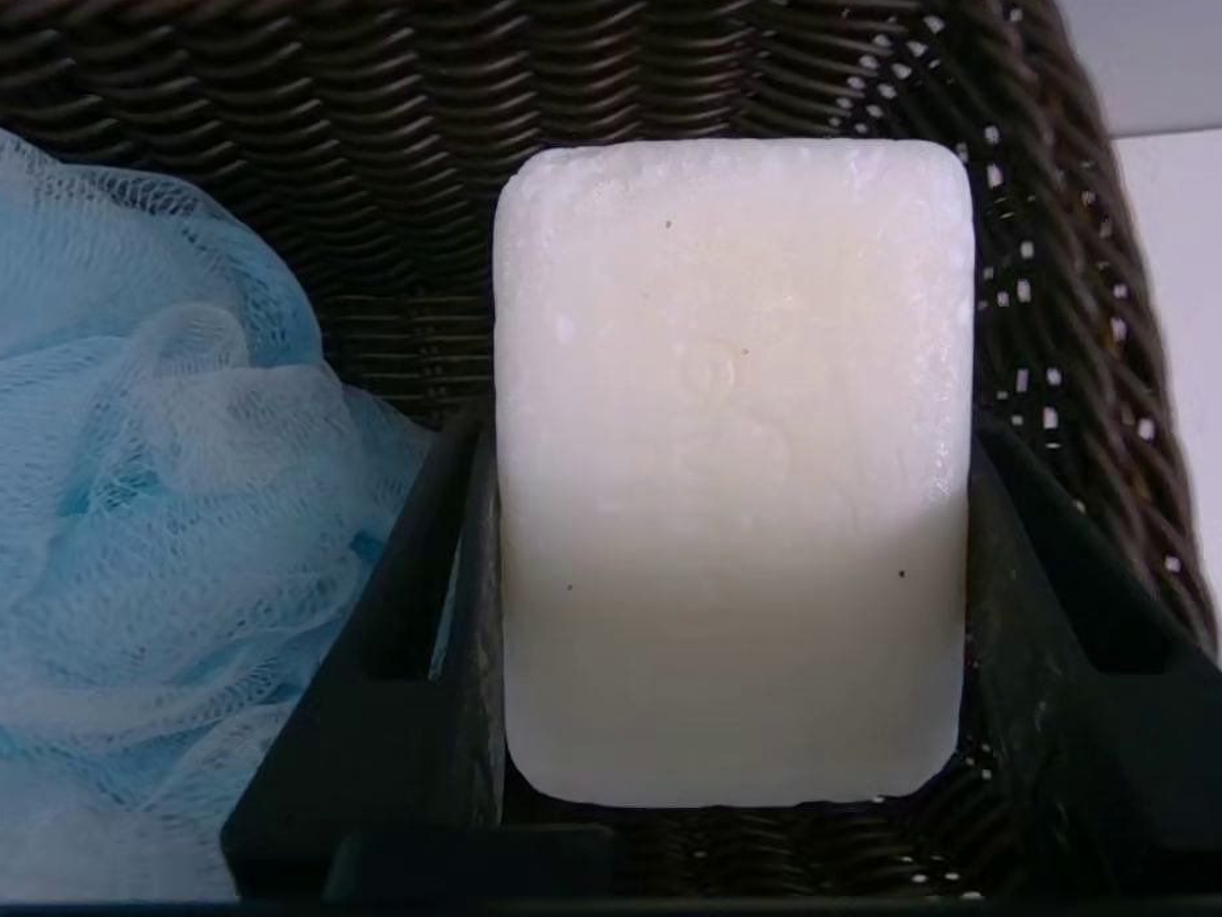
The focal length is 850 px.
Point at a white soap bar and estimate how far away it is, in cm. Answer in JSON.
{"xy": [735, 470], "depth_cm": 11.0}
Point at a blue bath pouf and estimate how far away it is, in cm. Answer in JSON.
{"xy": [63, 497], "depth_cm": 12.1}
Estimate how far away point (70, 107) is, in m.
0.17
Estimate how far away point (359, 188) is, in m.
0.20
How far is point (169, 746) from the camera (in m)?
0.13
